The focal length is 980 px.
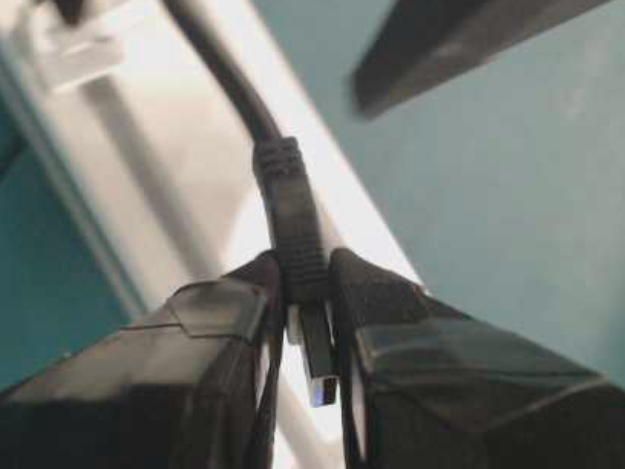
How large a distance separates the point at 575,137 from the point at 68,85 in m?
0.145

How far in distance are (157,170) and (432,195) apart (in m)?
0.078

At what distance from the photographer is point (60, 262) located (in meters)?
0.227

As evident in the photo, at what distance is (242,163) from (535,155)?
0.093 m

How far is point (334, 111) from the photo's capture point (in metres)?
0.259

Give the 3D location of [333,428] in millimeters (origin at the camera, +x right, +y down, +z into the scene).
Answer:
(4, 41, 208)

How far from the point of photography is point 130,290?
8.50 inches

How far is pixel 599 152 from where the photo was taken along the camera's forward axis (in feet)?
0.916

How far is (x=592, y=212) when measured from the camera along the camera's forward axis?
0.272 m

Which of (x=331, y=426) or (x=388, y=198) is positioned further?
(x=388, y=198)

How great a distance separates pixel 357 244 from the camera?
0.725 feet

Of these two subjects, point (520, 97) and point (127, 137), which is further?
point (520, 97)

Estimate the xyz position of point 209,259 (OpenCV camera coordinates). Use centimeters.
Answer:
(-2.3, 0.6, 21.4)

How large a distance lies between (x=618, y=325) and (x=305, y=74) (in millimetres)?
108

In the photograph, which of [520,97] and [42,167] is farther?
[520,97]

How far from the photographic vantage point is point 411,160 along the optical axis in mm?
260

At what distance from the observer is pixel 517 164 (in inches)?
10.61

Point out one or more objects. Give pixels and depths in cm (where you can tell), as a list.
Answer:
- silver rail (190, 129): 22.1 cm
- USB cable (287, 213)
